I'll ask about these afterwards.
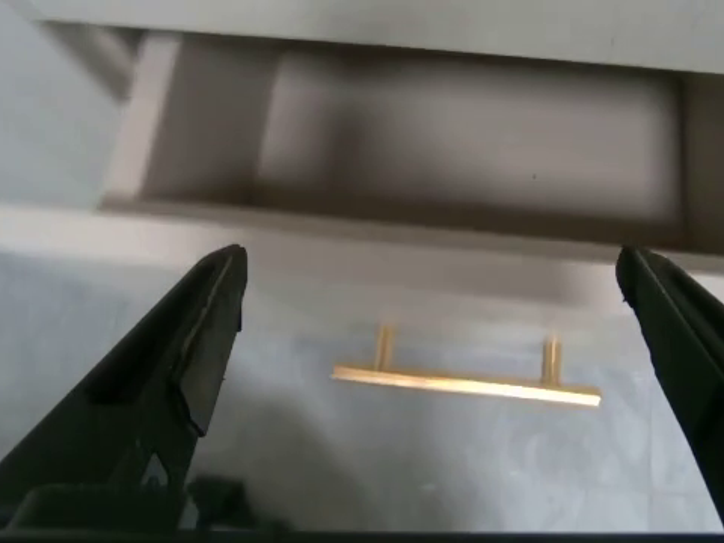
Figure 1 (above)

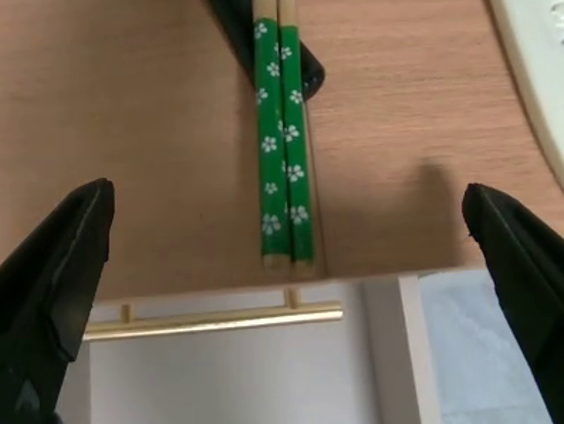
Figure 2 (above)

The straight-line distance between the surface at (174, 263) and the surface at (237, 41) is 8.3 centimetres.
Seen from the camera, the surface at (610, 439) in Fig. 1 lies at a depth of 63.0 centimetres.
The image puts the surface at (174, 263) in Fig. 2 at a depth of 14.9 centimetres.
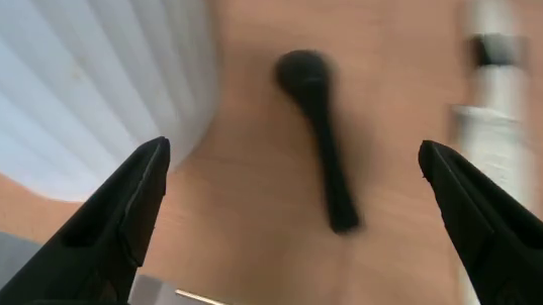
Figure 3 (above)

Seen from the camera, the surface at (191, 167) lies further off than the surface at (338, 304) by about 3.4 centimetres.
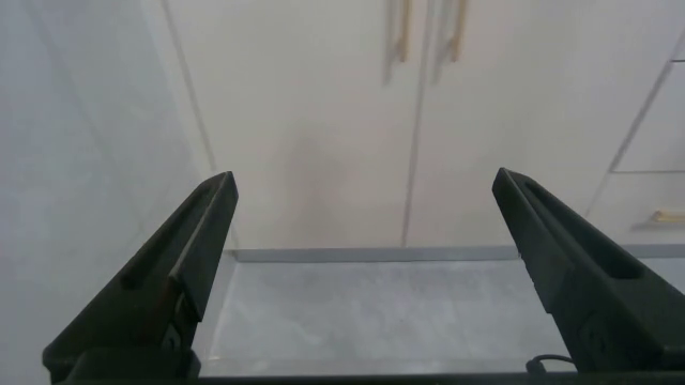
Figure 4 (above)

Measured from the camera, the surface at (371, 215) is 78.1 centimetres away.
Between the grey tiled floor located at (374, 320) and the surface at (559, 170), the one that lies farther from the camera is the grey tiled floor located at (374, 320).
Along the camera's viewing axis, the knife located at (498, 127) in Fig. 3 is 24.6 centimetres out.
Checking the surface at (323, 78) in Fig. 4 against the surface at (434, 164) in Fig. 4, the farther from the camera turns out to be the surface at (434, 164) in Fig. 4.
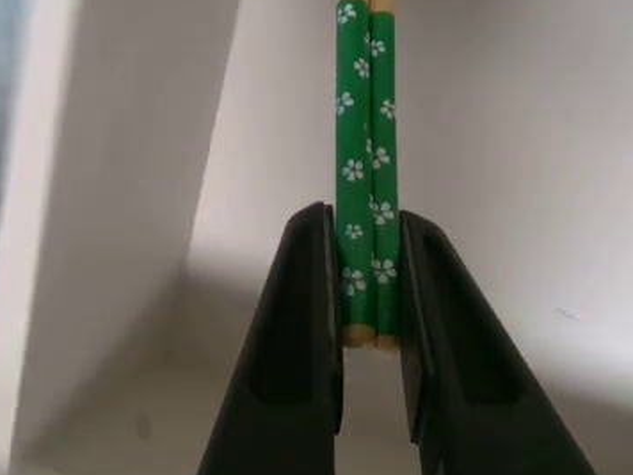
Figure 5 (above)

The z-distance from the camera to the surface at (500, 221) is 30.5 centimetres.
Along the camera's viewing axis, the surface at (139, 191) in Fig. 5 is 27.1 centimetres out.
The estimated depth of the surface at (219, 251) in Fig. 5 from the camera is 33.5 centimetres.
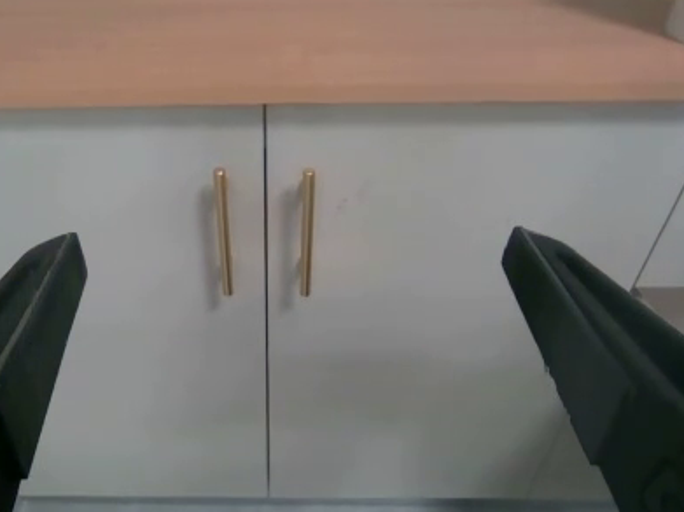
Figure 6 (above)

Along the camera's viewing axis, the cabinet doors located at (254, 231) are 56.8 centimetres out.
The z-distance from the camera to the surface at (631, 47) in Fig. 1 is 19.0 centimetres.
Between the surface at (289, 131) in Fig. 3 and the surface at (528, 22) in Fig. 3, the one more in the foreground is the surface at (289, 131) in Fig. 3.
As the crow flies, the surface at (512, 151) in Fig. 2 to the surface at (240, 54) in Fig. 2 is 10.1 centimetres.
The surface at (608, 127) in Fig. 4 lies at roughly 64.3 centimetres from the camera.
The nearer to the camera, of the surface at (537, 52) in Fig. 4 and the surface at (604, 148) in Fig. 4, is the surface at (537, 52) in Fig. 4.
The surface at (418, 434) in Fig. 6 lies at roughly 80.9 centimetres from the camera.
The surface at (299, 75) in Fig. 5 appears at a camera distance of 30.8 centimetres.
